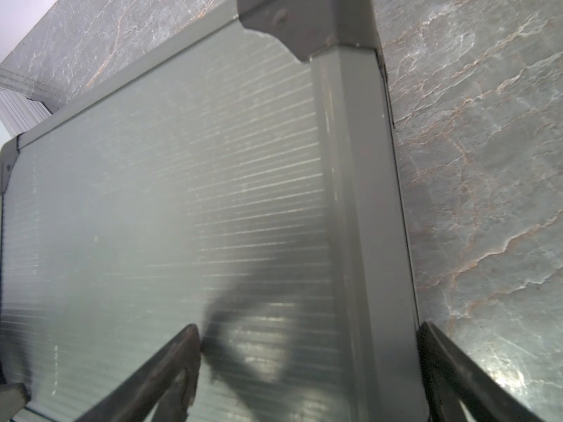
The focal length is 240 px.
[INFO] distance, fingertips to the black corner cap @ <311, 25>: 107 mm
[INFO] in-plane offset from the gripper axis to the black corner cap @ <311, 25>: right: 1 mm and up: 102 mm
